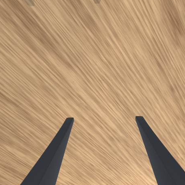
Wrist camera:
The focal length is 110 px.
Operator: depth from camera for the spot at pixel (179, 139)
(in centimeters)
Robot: 20.2 centimeters.
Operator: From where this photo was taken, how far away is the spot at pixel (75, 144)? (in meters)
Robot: 0.227 meters.
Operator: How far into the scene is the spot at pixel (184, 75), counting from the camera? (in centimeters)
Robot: 15.5 centimeters.
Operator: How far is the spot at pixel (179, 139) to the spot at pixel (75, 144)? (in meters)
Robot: 0.202 meters.
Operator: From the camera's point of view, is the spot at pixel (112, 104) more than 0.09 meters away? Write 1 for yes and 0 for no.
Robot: 1
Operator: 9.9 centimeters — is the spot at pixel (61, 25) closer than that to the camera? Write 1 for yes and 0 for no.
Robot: 0
